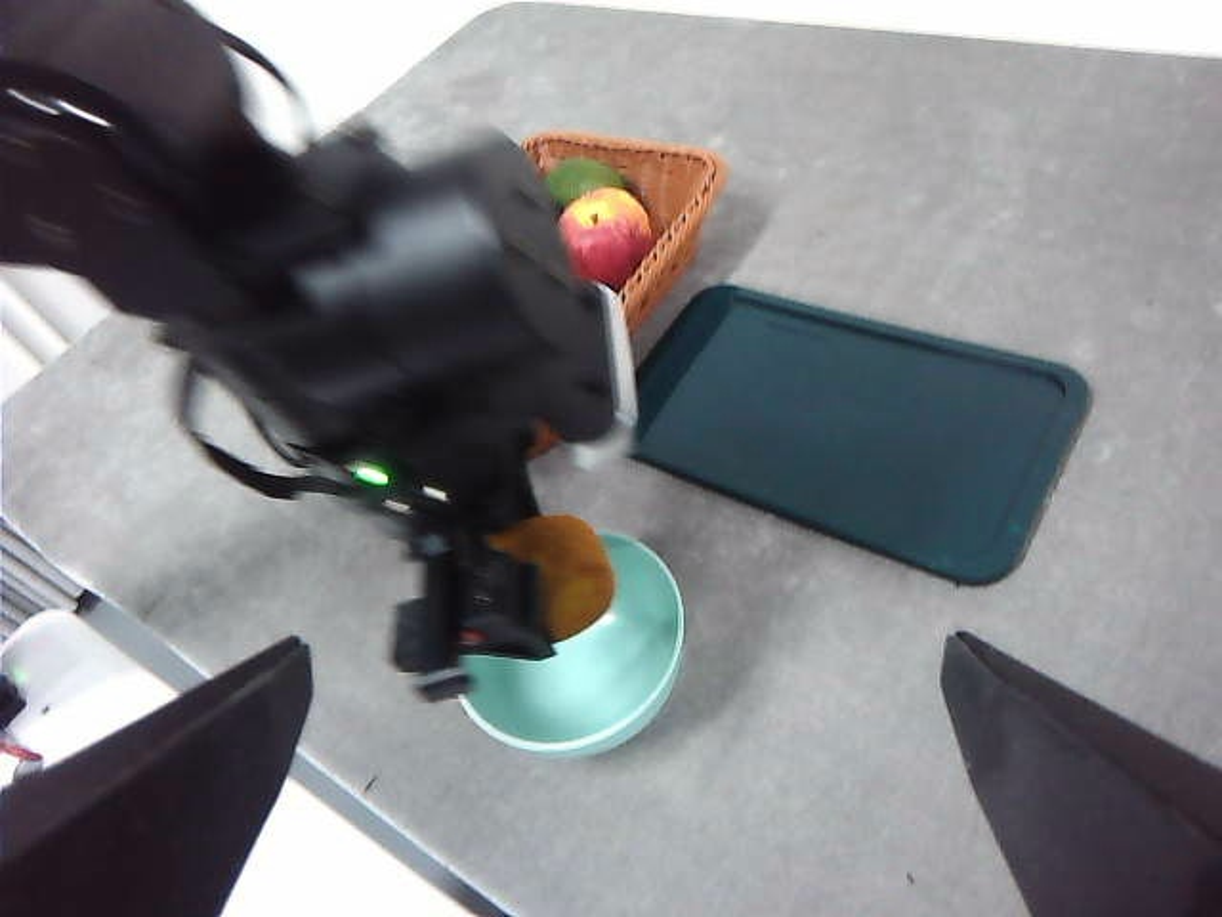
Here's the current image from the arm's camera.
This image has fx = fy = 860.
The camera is 42.9cm above the tabletop.
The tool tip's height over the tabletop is 31.7cm.
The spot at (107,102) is 35.5cm above the tabletop.
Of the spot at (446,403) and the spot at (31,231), the spot at (446,403) is lower.
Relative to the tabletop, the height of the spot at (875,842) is 0.0cm.
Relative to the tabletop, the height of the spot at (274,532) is 0.0cm.
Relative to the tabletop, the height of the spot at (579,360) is 24.8cm.
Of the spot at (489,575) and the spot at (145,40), the spot at (489,575) is lower.
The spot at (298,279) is 29.9cm above the tabletop.
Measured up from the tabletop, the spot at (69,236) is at 32.6cm.
